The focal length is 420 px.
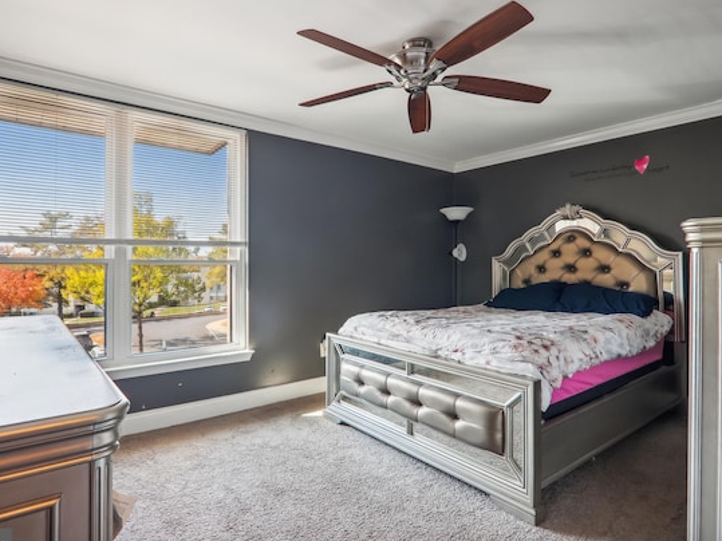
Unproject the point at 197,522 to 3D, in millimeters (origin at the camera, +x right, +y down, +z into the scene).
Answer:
(-733, 1132, 1844)

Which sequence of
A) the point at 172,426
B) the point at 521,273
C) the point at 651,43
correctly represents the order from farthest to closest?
the point at 521,273 > the point at 172,426 > the point at 651,43

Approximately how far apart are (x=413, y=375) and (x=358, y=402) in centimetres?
60

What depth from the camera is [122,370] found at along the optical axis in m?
2.74

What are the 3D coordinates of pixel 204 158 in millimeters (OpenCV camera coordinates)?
(-1210, -861, 3192)

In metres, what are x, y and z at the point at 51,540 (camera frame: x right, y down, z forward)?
(-0.42, 0.37, 0.55)

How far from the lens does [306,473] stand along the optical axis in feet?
7.50

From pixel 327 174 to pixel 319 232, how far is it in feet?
1.77

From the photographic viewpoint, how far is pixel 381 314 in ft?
9.72

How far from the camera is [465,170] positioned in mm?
4793

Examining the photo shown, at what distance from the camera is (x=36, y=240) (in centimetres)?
250

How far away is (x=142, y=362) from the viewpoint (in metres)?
2.88

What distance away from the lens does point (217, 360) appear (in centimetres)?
315

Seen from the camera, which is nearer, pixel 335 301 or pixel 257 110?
pixel 257 110

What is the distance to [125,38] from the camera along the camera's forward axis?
216 cm

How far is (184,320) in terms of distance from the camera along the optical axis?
312 cm

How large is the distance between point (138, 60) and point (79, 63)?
36cm

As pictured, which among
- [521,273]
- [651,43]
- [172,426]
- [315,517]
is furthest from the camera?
[521,273]

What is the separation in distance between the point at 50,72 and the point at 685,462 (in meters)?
4.40

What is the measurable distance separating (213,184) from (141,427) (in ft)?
6.03

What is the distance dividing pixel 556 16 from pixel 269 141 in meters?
2.21

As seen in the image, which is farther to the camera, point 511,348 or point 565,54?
point 565,54

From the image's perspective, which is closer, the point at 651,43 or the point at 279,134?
the point at 651,43
